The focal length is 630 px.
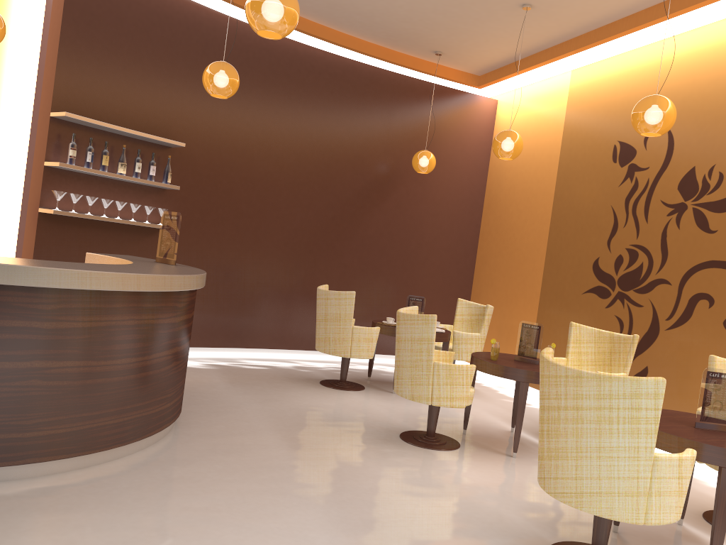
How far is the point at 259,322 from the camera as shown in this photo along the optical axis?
7.56m

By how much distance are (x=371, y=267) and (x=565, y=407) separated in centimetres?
546

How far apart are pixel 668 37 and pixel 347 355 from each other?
14.5 feet

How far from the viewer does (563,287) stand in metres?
7.13

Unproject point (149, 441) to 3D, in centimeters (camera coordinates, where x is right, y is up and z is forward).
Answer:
(-134, -106, 395)

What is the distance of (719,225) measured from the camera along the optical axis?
212 inches

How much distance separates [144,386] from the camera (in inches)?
148

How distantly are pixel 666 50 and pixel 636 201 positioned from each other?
1.49 meters

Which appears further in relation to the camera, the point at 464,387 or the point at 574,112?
the point at 574,112

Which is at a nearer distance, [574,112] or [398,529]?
[398,529]

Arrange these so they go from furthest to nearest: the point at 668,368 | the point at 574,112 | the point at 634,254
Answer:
the point at 574,112 → the point at 634,254 → the point at 668,368

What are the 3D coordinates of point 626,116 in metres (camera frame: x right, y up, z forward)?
(2.74, 1.62, 6.53)

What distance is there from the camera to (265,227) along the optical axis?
24.5 feet

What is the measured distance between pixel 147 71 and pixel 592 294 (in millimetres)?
5158

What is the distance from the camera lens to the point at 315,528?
3108mm

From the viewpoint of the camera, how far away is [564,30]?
6.60 meters

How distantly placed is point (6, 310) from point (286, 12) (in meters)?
2.08

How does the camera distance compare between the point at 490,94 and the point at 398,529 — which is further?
the point at 490,94

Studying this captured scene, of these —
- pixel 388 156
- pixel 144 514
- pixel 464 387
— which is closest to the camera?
pixel 144 514

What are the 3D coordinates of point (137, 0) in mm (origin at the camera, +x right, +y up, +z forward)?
(-2224, 2678, 6193)

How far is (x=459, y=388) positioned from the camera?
15.1ft

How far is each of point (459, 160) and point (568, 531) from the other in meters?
5.98

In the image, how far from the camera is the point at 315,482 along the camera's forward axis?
3718mm
